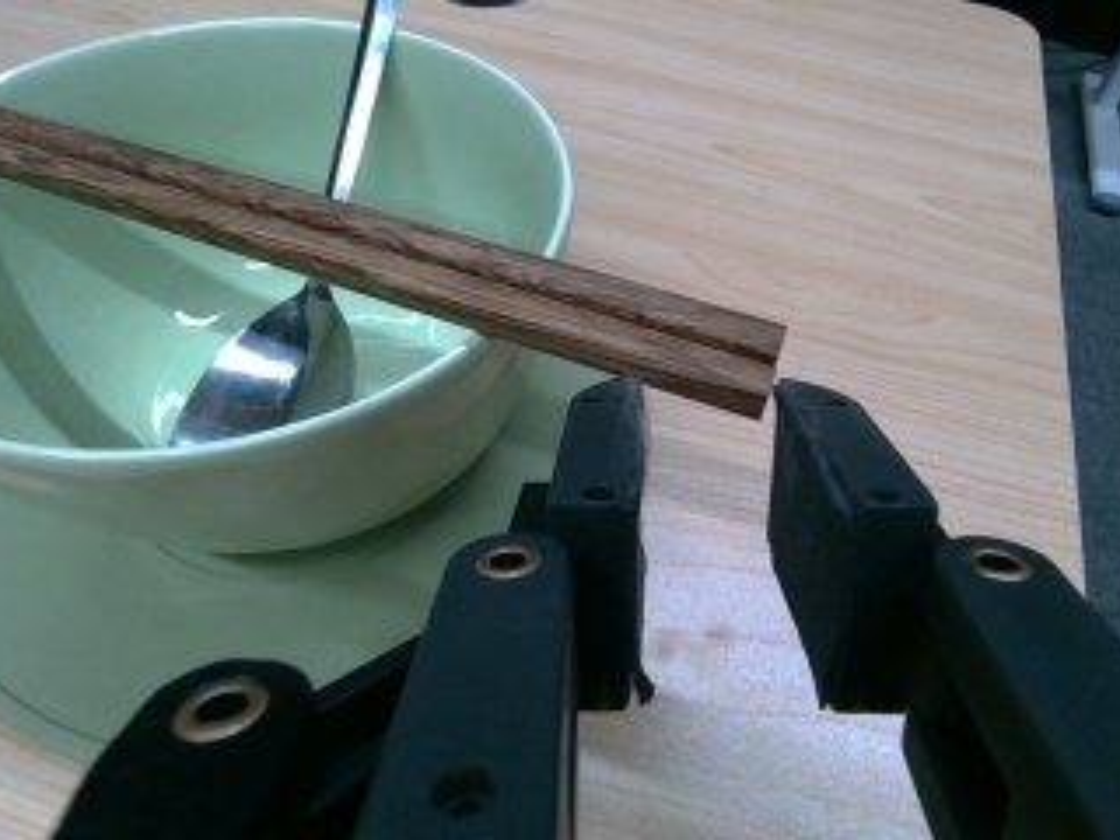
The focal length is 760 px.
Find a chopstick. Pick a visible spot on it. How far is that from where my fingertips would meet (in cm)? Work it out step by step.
Where the fingertips would meet: pixel (706, 464), depth ≈ 11.2 cm
Chopstick: pixel (589, 316), depth ≈ 9.7 cm
Forward = object depth - fingertip depth = 9.7 - 11.2 = -1.5 cm
Right of the fingertips ≈ -1.6 cm
Down from the fingertips ≈ -2.0 cm
Distance = sqrt(forward^2 + right^2 + down^2) = sqrt((-1.5)^2 + (-1.6)^2 + (-2.0)^2) = 3.0 cm
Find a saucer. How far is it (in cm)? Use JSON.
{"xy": [78, 610], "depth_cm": 15.0}
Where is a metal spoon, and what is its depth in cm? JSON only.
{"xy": [278, 376], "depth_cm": 15.5}
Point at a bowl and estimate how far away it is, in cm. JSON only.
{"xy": [78, 309], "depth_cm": 16.3}
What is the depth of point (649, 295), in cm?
9.7
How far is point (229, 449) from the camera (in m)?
0.098
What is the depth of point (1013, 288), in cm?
23.8
